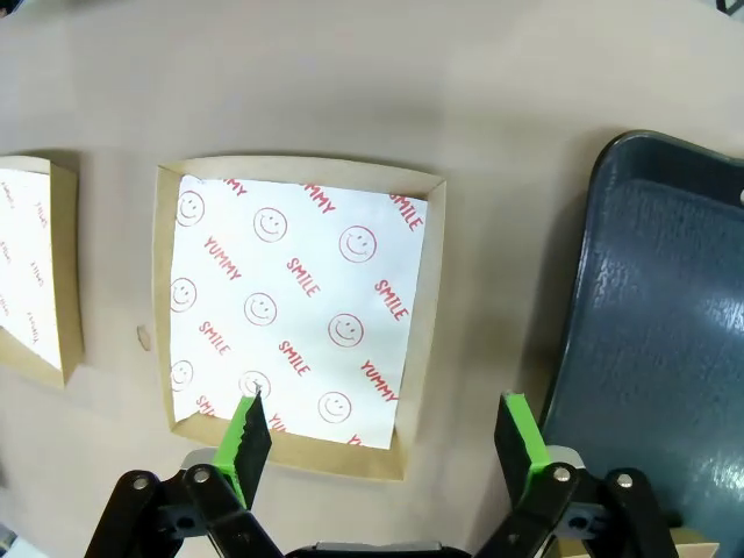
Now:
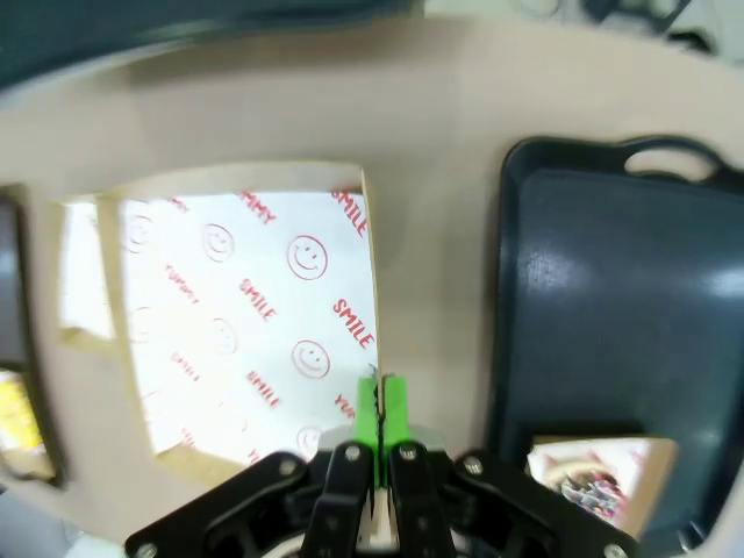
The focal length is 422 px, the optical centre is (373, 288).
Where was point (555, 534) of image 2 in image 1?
on the gripper
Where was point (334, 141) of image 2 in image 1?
[329, 94]
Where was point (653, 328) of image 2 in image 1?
[725, 408]
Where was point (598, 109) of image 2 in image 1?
[710, 109]
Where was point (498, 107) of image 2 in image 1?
[584, 77]
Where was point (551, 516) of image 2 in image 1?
on the gripper
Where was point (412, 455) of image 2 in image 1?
on the gripper
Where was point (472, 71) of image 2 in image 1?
[551, 19]
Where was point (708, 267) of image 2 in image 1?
out of view
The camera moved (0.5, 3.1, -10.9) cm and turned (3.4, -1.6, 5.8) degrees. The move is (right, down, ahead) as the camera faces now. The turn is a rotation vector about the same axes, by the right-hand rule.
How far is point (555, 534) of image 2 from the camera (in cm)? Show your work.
Match in image 1: it moves with the camera, so can't triangulate
Depth by eye ≈ 7.3 cm
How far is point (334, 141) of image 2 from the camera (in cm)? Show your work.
Match in image 1: (329, 94)
Lens distortion: too large to triangulate
Depth by eye ≈ 30.2 cm
